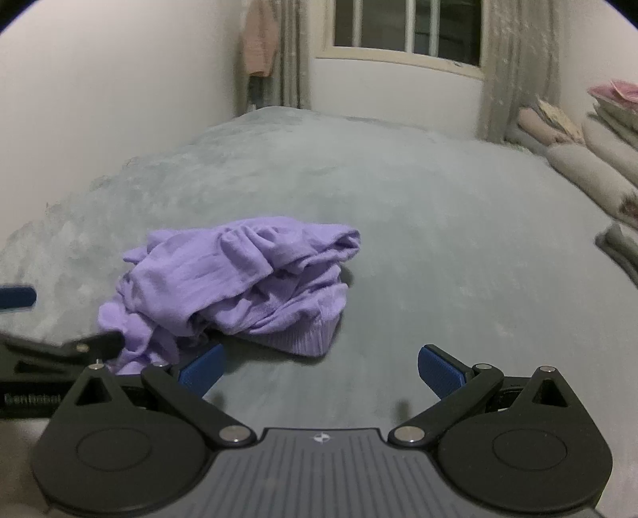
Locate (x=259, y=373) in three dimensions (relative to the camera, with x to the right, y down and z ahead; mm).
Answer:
(-40, 65, 185)

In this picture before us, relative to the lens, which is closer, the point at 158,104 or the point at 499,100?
the point at 158,104

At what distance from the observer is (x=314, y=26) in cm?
185.7

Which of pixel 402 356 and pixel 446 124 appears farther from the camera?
pixel 446 124

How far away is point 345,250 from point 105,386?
193 millimetres

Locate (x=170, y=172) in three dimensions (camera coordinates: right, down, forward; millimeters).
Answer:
(-317, -213, 541)

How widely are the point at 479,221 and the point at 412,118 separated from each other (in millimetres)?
2202

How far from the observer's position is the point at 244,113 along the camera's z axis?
2.299 metres

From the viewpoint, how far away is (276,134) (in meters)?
0.839

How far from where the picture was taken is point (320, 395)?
175 mm

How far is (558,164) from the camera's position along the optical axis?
0.880 metres

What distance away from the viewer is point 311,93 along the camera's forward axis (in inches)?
87.01

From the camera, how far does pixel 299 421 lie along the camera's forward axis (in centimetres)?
16.0

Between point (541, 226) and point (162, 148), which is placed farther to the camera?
point (162, 148)

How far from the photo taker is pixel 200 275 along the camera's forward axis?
15.1 cm

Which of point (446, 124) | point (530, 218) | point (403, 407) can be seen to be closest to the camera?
point (403, 407)

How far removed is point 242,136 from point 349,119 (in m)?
0.602

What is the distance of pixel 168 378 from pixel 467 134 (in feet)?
8.851

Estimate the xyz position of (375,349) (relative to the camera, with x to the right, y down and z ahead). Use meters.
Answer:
(0.039, 0.054, 0.207)

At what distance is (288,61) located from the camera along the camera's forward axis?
1.934m

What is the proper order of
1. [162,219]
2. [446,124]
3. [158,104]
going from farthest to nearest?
[446,124] → [158,104] → [162,219]

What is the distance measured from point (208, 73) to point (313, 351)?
2.332 m

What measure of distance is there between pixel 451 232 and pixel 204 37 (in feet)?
7.371
